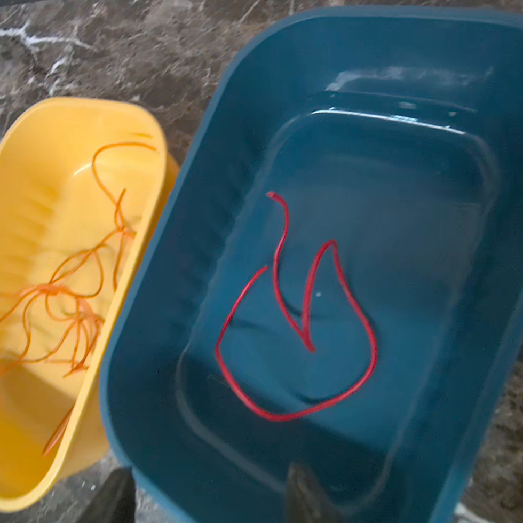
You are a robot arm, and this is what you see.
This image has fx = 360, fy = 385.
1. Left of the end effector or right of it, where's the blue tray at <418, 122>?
right
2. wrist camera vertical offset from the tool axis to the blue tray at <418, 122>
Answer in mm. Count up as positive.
71
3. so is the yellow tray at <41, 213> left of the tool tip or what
yes
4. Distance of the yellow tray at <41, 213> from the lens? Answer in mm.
314
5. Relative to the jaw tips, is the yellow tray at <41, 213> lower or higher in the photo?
higher
